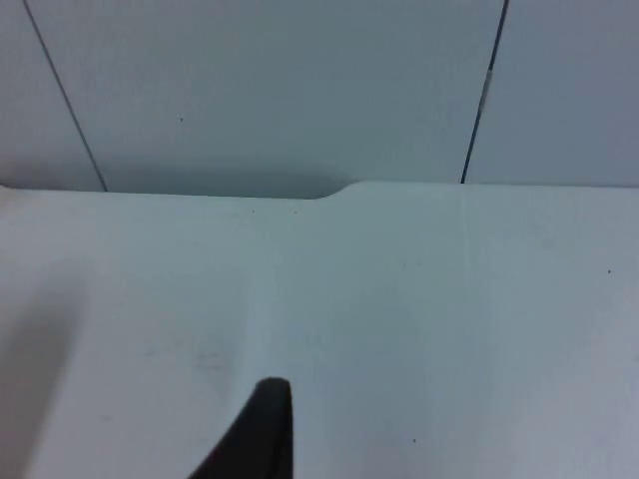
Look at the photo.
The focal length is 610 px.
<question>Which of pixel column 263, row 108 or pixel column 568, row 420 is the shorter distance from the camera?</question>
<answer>pixel column 568, row 420</answer>
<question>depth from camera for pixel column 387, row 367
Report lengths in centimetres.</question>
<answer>53.4</answer>
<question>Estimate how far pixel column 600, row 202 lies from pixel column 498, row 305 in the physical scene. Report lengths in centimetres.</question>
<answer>18.7</answer>
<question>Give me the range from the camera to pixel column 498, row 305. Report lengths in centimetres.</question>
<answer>57.2</answer>
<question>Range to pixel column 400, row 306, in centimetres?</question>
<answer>57.4</answer>
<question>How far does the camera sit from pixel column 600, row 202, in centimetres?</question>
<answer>65.4</answer>
